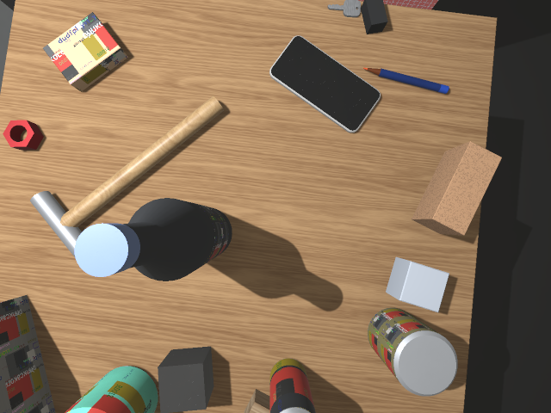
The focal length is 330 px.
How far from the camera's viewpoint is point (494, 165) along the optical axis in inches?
16.90

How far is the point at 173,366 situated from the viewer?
1.372 ft

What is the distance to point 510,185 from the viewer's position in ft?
3.916

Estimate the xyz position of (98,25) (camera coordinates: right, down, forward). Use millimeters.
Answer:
(-253, -260, 469)

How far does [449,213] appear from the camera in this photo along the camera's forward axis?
0.425 m

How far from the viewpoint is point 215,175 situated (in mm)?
489

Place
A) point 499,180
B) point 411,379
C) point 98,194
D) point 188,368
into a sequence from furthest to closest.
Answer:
point 499,180 > point 98,194 > point 188,368 > point 411,379

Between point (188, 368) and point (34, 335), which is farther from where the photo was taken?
point (34, 335)

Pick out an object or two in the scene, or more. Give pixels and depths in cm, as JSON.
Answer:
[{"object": "block", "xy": [186, 379], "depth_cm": 41.8}, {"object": "phone", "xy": [325, 83], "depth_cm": 48.9}, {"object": "key", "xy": [348, 8], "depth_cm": 50.0}]

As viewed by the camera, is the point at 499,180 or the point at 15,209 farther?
the point at 499,180

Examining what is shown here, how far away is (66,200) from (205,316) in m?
0.266

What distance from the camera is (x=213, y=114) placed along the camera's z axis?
472mm

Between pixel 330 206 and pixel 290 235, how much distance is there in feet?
0.239

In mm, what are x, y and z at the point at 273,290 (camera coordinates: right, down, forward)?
(-3, 124, 482)

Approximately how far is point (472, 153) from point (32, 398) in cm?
66.8

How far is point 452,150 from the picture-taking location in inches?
18.54

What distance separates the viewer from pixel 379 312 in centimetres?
47.4

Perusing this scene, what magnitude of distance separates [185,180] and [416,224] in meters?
0.351
